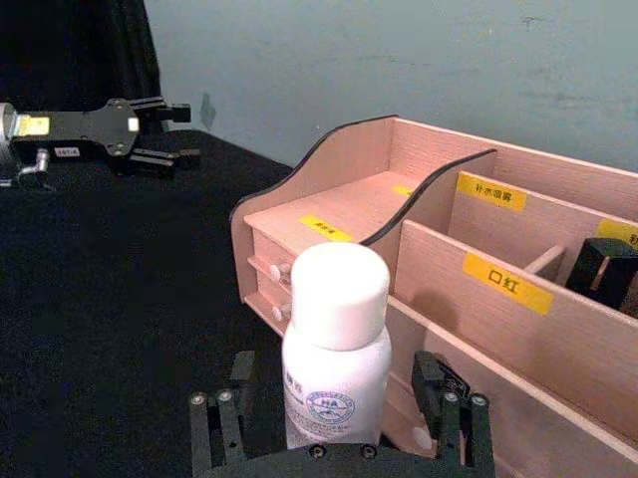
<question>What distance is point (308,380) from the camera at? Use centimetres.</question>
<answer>15.1 cm.</answer>
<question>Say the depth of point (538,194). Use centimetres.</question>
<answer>24.5 cm.</answer>
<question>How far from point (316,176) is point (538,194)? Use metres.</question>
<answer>0.173 m.</answer>
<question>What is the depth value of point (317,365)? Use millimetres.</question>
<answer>143 mm.</answer>
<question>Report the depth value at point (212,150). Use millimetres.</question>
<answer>731 mm.</answer>
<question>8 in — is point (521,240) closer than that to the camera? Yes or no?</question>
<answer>No.</answer>
